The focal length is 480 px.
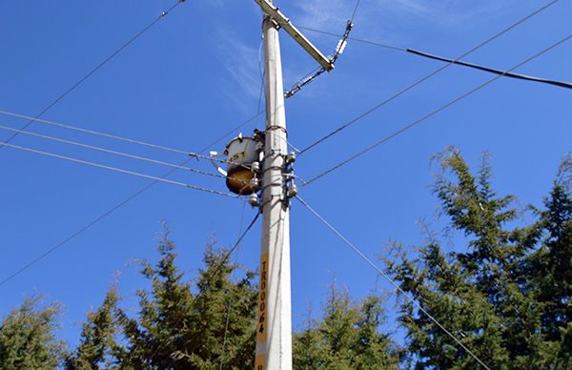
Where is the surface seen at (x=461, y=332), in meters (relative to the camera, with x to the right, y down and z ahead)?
(3.79, 3.17, 10.45)

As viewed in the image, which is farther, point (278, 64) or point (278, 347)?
point (278, 64)

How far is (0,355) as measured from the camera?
1783 cm

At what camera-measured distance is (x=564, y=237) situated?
12.2 meters

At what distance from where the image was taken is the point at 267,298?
159 inches

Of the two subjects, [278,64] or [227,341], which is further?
[227,341]

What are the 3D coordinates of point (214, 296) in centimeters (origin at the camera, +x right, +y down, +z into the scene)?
(-205, 317, 1383)

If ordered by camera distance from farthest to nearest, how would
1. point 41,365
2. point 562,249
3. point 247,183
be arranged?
point 41,365 → point 562,249 → point 247,183

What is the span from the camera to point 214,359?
1334 cm

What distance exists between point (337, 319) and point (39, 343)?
12.9 meters

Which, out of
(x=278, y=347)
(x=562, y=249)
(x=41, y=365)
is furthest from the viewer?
(x=41, y=365)

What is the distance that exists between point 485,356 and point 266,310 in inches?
310

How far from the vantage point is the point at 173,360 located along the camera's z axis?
1370cm

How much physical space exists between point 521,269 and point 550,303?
54.0 inches

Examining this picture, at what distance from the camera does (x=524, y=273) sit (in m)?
12.4

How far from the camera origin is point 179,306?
14180 mm

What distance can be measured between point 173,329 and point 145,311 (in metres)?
2.01

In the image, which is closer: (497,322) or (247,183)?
(247,183)

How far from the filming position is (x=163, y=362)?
13.9 metres

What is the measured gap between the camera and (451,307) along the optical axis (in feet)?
34.8

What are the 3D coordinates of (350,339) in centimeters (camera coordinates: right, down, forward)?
(159, 383, 1198)

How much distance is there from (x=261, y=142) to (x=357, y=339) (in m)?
8.40

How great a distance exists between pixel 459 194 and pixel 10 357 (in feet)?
54.8
